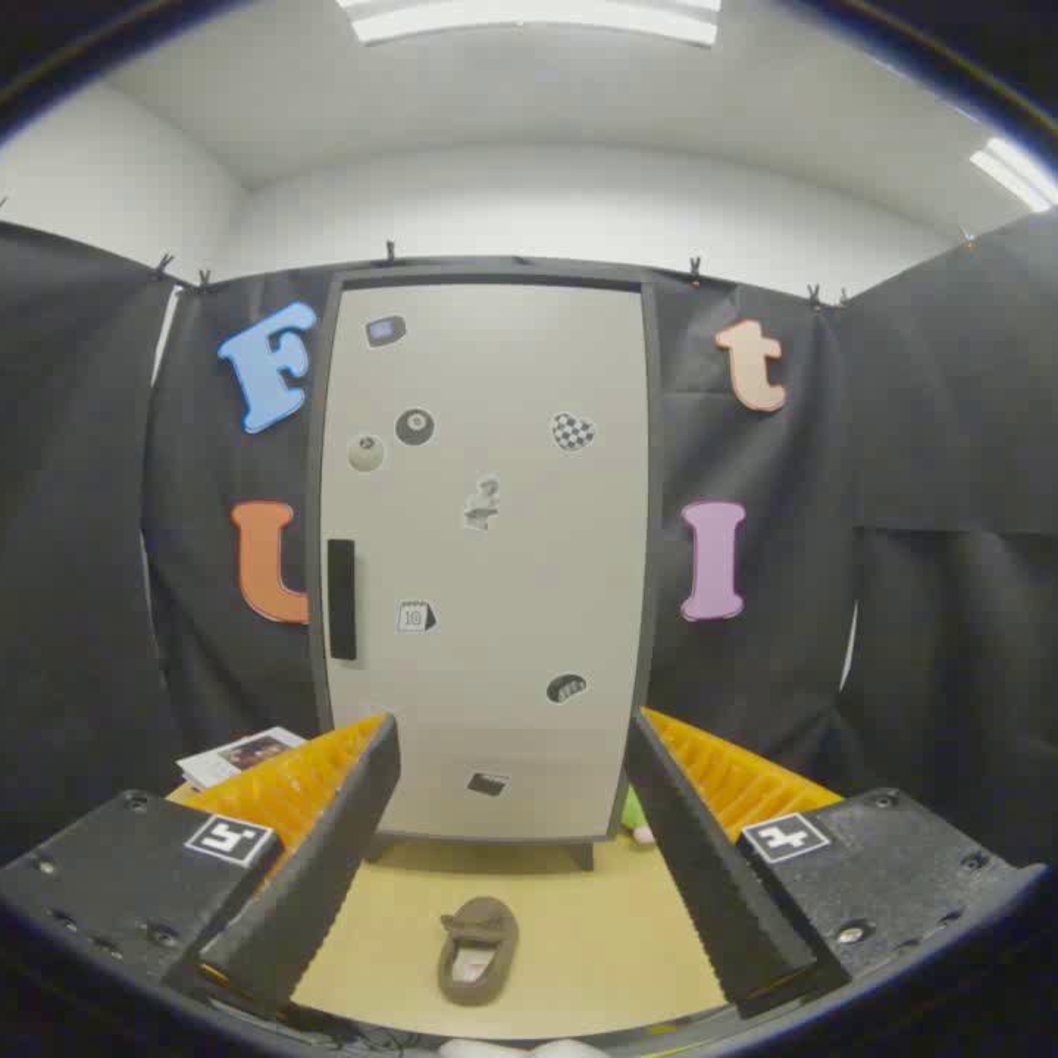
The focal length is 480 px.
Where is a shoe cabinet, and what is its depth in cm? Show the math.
Pixel: (488, 557)
Edges: (304, 546), (649, 558)
Span in pixels = √((649 − 304)² + (558 − 546)²) = 345 px
True span ≈ 38.1 cm
Depth = focal length × true span / span in pixels = 480 × 38.1 / 345 = 53.0 cm
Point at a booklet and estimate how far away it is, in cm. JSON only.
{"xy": [238, 758], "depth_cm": 69.7}
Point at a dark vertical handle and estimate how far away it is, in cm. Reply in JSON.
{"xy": [341, 600], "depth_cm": 50.9}
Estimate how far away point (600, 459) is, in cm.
49.3
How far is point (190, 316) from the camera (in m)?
0.99
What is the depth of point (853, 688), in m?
1.00
